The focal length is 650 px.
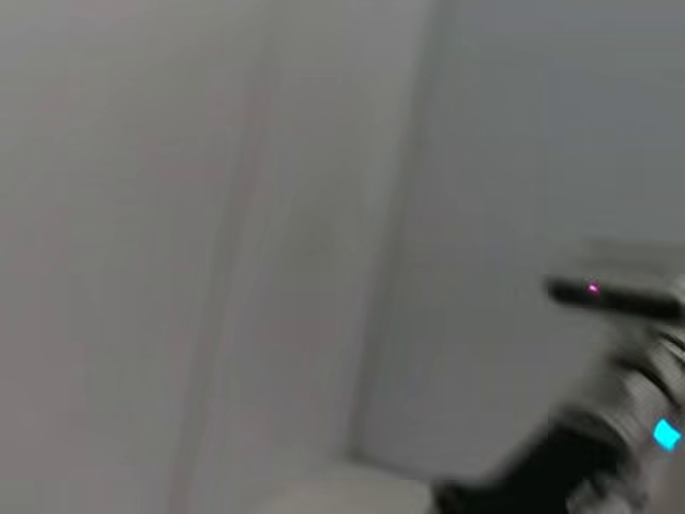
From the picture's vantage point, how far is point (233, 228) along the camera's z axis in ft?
1.867

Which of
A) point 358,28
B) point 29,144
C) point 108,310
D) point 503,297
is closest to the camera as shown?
point 29,144

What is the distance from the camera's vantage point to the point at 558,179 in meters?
0.829

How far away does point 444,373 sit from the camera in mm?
869

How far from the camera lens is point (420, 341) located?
0.890 meters

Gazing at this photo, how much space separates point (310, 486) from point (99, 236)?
1.548ft

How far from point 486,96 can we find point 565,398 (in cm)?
40.7

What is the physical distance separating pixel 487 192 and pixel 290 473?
1.435 feet

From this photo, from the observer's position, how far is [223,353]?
578mm

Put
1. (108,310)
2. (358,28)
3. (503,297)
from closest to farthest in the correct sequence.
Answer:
(108,310) < (358,28) < (503,297)

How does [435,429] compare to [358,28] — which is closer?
[358,28]

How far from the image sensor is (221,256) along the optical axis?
558mm

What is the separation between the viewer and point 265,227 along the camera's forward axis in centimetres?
61.6

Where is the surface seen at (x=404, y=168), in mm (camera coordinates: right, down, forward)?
(97, -130, 924)

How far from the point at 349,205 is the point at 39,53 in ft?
1.460

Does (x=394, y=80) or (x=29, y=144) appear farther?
(x=394, y=80)

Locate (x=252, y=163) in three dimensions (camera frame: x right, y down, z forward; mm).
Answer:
(-74, -86, 581)

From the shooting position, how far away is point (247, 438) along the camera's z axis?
0.638 meters

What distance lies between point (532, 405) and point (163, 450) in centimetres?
48.1

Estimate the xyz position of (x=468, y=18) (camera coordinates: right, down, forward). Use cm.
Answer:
(18.5, -33.7, 91.6)

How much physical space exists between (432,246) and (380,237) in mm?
76

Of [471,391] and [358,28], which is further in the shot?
[471,391]

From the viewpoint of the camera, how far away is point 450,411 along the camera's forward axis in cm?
86.0
